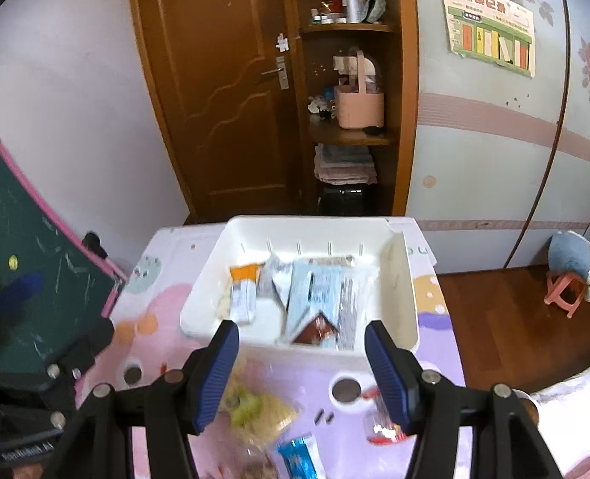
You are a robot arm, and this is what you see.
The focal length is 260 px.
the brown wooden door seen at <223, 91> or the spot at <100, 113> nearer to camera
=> The spot at <100, 113>.
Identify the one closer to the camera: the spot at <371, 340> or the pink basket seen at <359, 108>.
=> The spot at <371, 340>.
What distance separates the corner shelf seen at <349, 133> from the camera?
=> 918 mm.
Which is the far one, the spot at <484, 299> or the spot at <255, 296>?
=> The spot at <484, 299>.
